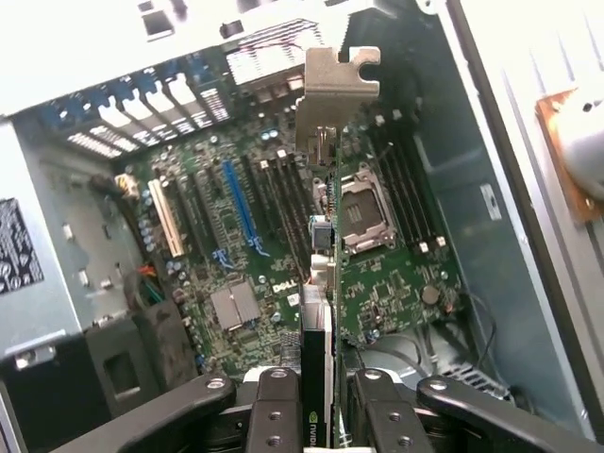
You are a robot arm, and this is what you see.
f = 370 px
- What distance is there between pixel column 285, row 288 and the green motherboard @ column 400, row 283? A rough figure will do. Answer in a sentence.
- A string stretched from pixel column 285, row 288 to the green motherboard @ column 400, row 283 would measure 13 centimeters.
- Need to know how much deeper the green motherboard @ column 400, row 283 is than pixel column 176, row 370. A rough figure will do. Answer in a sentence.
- Taking pixel column 176, row 370 as the reference, the green motherboard @ column 400, row 283 is farther away by 8 centimeters.
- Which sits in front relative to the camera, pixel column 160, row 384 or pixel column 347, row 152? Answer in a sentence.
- Of pixel column 160, row 384 and pixel column 347, row 152, the shallower in depth is pixel column 160, row 384.
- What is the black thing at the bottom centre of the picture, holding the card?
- a robot gripper
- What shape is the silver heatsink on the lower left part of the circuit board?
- roughly square
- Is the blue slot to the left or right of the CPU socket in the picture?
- left
